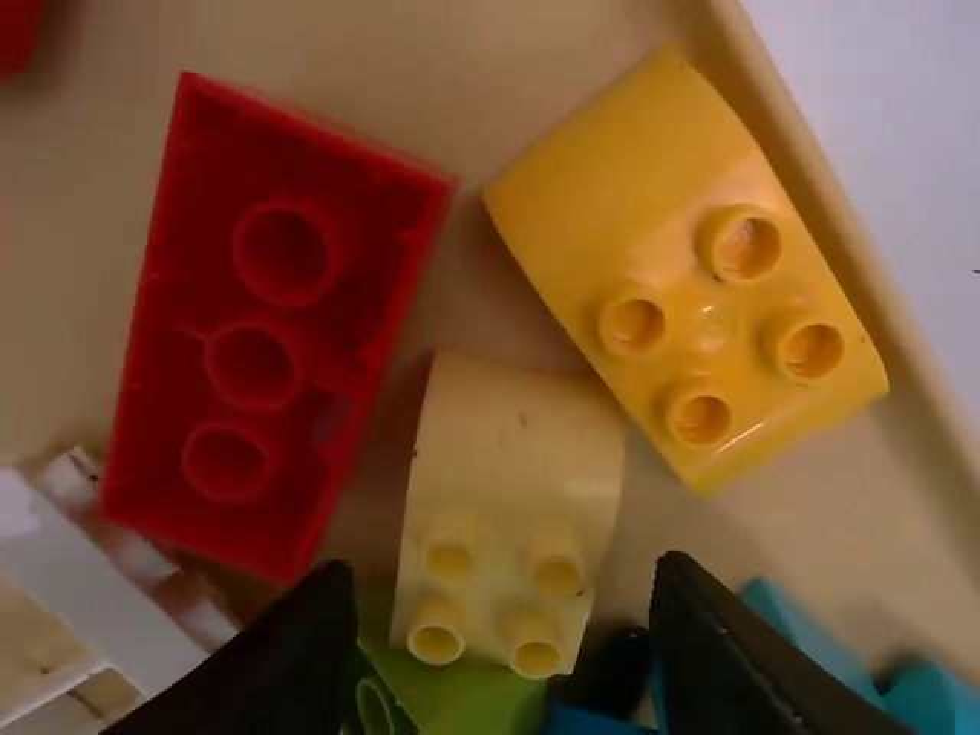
The pale yellow block at (513, 437): how wide in centimeters? Just the number. Answer: 3.2
Distance of the red block at (360, 215) relative to the pale yellow block at (513, 437) in centimeters? Just the number. Answer: 3.9
longest dimension the pale yellow block at (513, 437)
I need it in centimeters. Just the number. Answer: 5.0
The green block at (461, 697) or the red block at (360, 215), which one's closer? Answer: red block
How far would I have to move to get from the deeper yellow block at (689, 261) to the green block at (461, 697) in a straight line in centimeters? Just the number. Answer: 8.0
